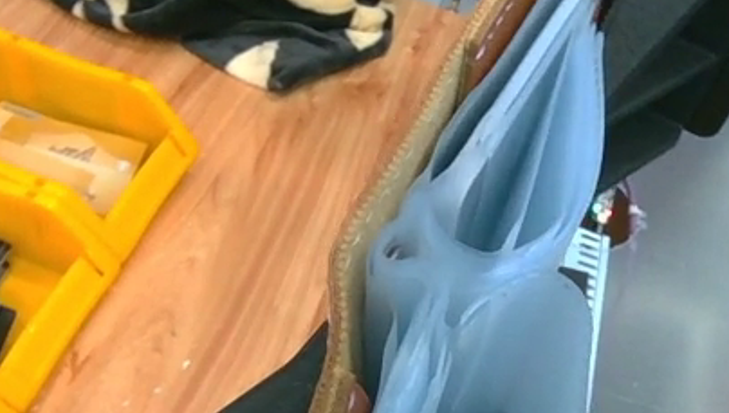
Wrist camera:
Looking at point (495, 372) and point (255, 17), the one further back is point (255, 17).
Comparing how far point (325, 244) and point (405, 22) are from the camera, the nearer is point (325, 244).
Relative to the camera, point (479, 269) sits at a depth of 3.2 inches.
